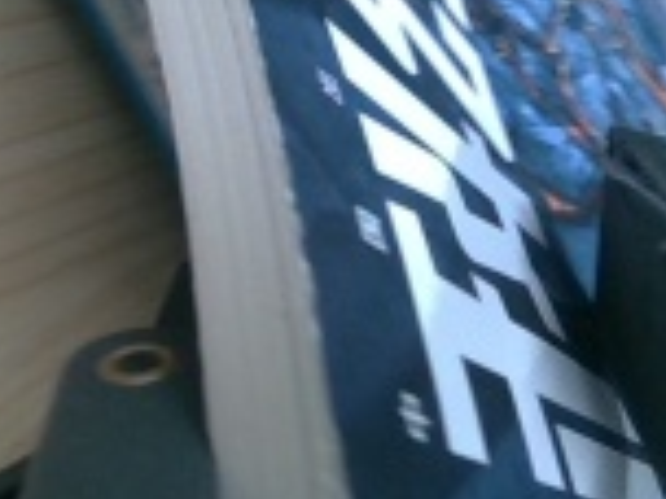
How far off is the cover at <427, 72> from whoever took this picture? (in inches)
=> 4.5 in
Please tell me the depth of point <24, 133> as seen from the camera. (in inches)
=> 5.8 in
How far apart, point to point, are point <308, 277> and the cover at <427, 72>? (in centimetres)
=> 4.4 cm
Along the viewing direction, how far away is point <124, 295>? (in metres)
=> 0.151 m
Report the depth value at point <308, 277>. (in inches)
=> 3.2 in
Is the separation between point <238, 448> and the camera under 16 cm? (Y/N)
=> Y
